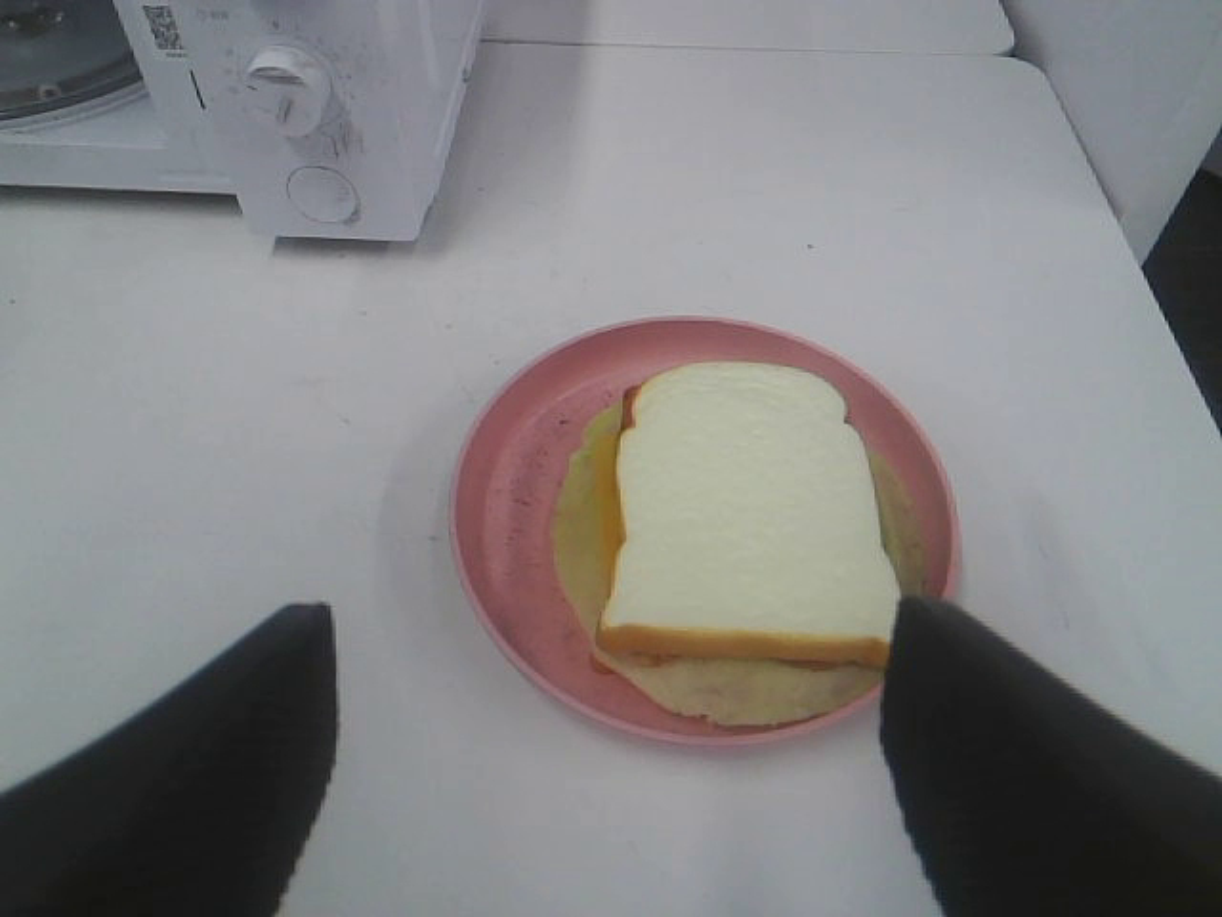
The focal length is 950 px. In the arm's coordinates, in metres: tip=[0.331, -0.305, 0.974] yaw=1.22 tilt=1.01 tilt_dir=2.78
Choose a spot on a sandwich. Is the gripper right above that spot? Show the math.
Sandwich: pixel (747, 514)
Spot straight below the gripper: below the picture
Offset right in the picture ≈ 0.060 m
Offset up in the picture ≈ 0.140 m
Picture right, in the arm's axes = (cos(yaw), sin(yaw)) = (cos(1.22), sin(1.22)) = (0.344, 0.939)
Picture up, in the arm's axes = (-sin(yaw), cos(yaw)) = (-0.939, 0.344)
Move = offset right × picture right + offset up × picture up = 0.060 × (0.344, 0.939) + 0.140 × (-0.939, 0.344) = (-0.111, 0.104) m
Goal = tip + move = (0.331, -0.305) + (-0.111, 0.104) = (0.220, -0.201) m
Length of the move = √((-0.111)² + 0.104²) = 0.152 m
Lined up (within 0.02 m)? 0.152 ≥ 0.02, so no
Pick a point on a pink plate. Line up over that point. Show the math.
Pink plate: pixel (503, 509)
Spot straight below the gripper: below the picture
Offset right in the picture ≈ -0.039 m
Offset up in the picture ≈ 0.172 m
Picture right, in the arm's axes = (cos(yaw), sin(yaw)) = (cos(1.22), sin(1.22)) = (0.344, 0.939)
Picture up, in the arm's axes = (-sin(yaw), cos(yaw)) = (-0.939, 0.344)
Move = offset right × picture right + offset up × picture up = -0.039 × (0.344, 0.939) + 0.172 × (-0.939, 0.344) = (-0.175, 0.023) m
Goal = tip + move = (0.331, -0.305) + (-0.175, 0.023) = (0.156, -0.282) m
Length of the move = √((-0.175)² + 0.023²) = 0.177 m
Already lined up (within 0.02 m)? 0.177 ≥ 0.02, so no
